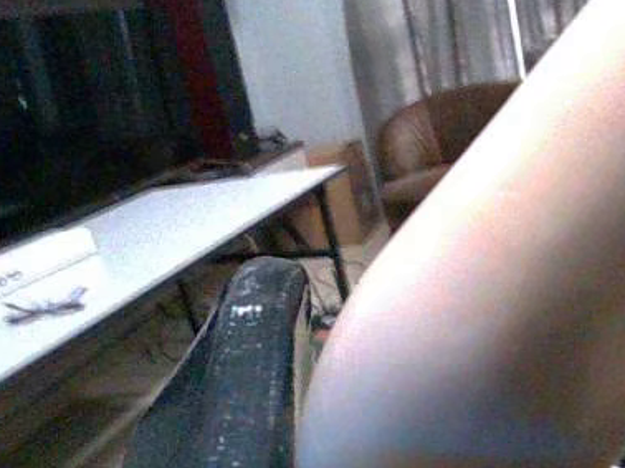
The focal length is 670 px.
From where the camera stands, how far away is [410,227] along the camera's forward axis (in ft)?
0.229

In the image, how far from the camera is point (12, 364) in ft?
2.941

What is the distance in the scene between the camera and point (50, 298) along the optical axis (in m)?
1.132

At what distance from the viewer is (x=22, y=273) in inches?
47.98

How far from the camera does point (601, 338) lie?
64 mm

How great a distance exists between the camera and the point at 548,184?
6.1cm

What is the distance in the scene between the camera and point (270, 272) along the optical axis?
0.089 meters

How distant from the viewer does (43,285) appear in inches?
47.72
